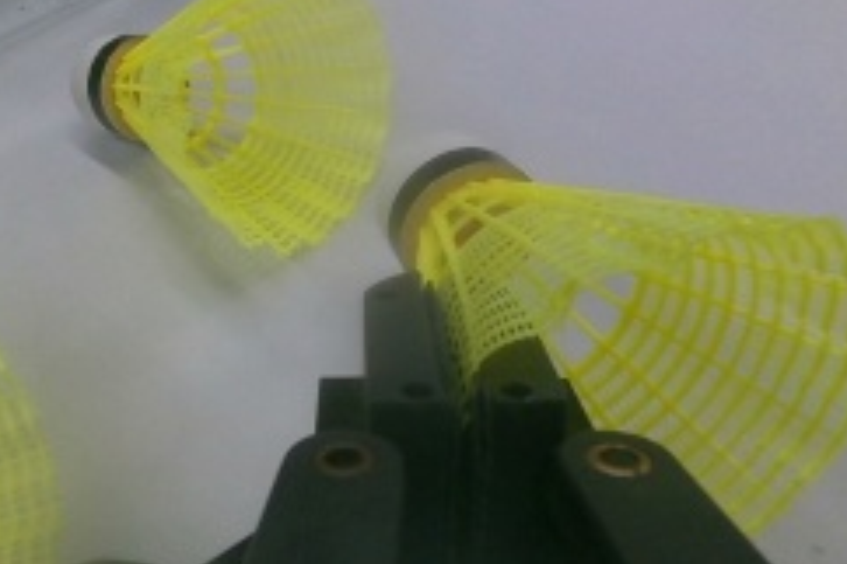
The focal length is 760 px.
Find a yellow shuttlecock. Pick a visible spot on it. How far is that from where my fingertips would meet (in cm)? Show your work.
Where the fingertips would meet: at (427, 334), depth ≈ 11.2 cm
Yellow shuttlecock: at (246, 89), depth ≈ 19.4 cm
Forward = object depth − fingertip depth = 19.4 − 11.2 = 8.2 cm
Right of the fingertips ≈ -4.0 cm
Down from the fingertips ≈ -5.8 cm
Straight-line distance = √(forward² + right² + down²) = √(8.2² + (-4.0)² + (-5.8)²) = 10.8 cm
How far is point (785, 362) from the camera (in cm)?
11.7
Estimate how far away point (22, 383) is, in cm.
15.9
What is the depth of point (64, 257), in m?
0.182
